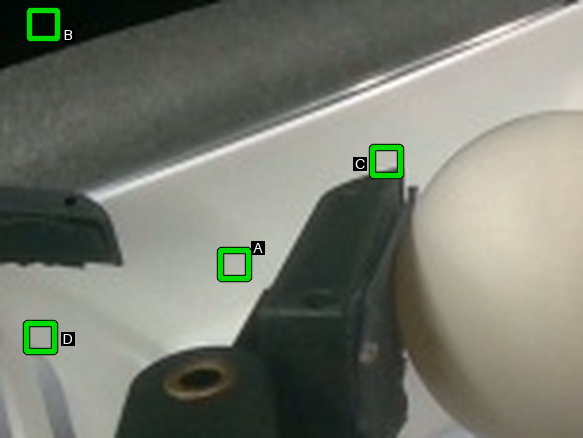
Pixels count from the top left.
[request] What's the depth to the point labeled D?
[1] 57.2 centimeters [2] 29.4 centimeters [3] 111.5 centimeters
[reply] [2]
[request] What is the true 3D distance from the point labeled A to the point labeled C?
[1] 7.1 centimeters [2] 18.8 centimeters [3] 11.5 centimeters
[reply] [1]
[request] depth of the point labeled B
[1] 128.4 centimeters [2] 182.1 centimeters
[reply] [1]
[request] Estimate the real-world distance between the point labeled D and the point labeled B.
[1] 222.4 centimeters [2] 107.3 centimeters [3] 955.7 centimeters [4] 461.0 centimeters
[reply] [2]
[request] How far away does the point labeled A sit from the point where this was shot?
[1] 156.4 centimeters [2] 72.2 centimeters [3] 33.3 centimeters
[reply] [3]
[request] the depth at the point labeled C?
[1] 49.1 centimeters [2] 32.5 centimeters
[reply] [2]
